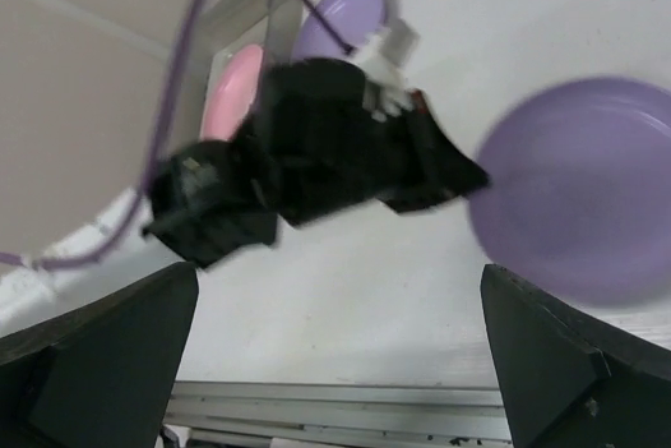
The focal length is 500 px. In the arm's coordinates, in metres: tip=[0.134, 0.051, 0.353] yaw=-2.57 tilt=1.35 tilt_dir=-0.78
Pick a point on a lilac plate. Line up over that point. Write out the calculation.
Lilac plate: at (606, 199)
Spot straight below the gripper: (666, 361)
Error right in the picture ~ -0.018 m
Error up in the picture ~ 0.136 m
Picture right, in the arm's axes = (cos(yaw), sin(yaw)) = (cos(-2.57), sin(-2.57)) = (-0.841, -0.541)
Picture up, in the arm's axes = (-sin(yaw), cos(yaw)) = (0.541, -0.841)
Move = error right * picture right + error up * picture up = -0.018 * (-0.841, -0.541) + 0.136 * (0.541, -0.841) = (0.089, -0.105) m
Goal = tip + move = (0.134, 0.051) + (0.089, -0.105) = (0.223, -0.054) m
Distance to move = sqrt(0.089**2 + (-0.105)**2) = 0.138 m
Lined up before moving (within 0.02 m)? 0.138 >= 0.02, so no
